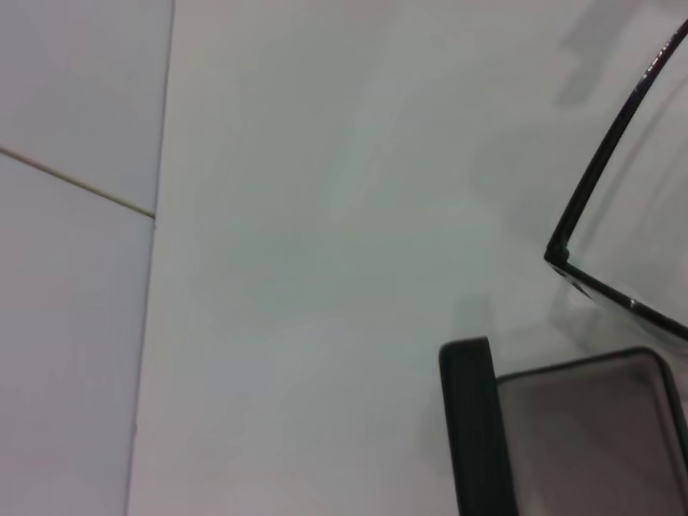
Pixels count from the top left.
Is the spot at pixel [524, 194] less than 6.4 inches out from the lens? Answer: no
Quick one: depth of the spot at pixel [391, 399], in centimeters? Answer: Looks like 31.8 centimeters.
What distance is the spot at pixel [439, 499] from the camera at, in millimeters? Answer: Maybe 289 millimeters.
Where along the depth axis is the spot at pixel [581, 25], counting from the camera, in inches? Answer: I'd say 12.5 inches.
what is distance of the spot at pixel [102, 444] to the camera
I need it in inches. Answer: It's roughly 15.1 inches from the lens.
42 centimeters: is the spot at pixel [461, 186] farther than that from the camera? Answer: no
